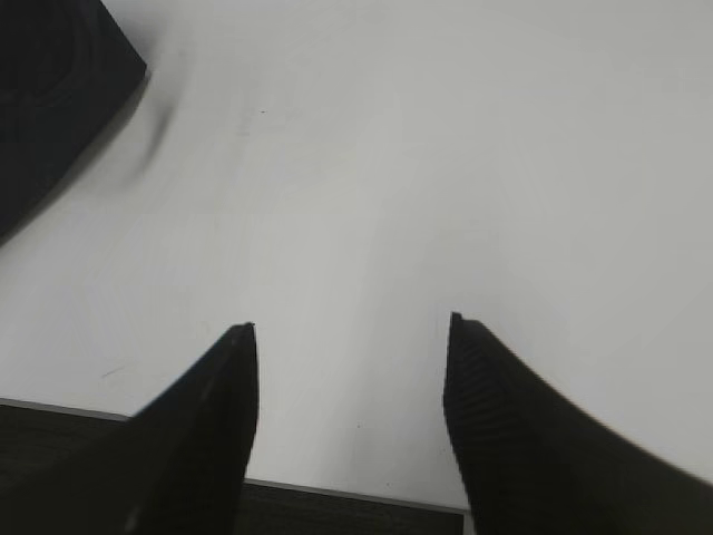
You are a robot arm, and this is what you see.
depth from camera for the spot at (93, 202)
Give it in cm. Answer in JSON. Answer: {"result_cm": 42.7}
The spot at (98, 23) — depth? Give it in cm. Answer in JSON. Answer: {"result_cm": 43.7}
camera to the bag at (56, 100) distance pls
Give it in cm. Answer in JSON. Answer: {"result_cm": 38.3}
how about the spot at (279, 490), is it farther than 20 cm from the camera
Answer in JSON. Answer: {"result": true}
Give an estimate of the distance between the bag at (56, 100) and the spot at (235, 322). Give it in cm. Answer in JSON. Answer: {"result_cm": 19.9}
